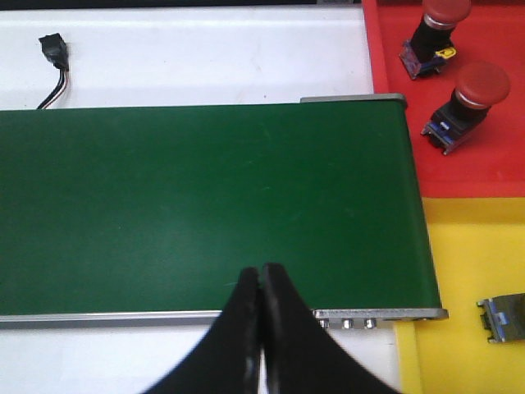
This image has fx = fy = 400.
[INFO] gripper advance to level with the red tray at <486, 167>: 23.9 centimetres
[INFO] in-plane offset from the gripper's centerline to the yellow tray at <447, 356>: 13.0 centimetres right / 14.5 centimetres down
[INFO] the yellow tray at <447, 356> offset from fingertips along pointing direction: 13.4 centimetres
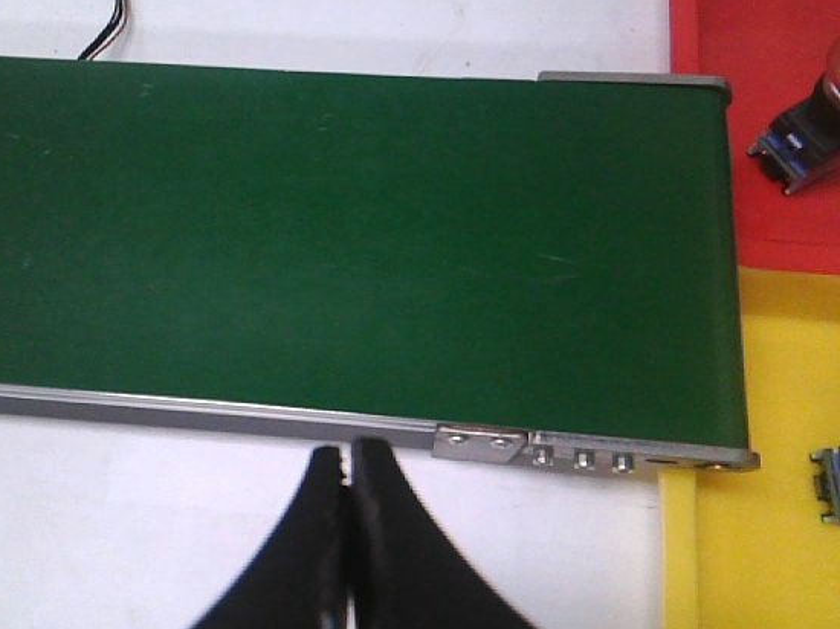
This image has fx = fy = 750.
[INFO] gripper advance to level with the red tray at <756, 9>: 34.3 centimetres
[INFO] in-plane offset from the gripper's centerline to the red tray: 21.7 centimetres right / 7.2 centimetres up
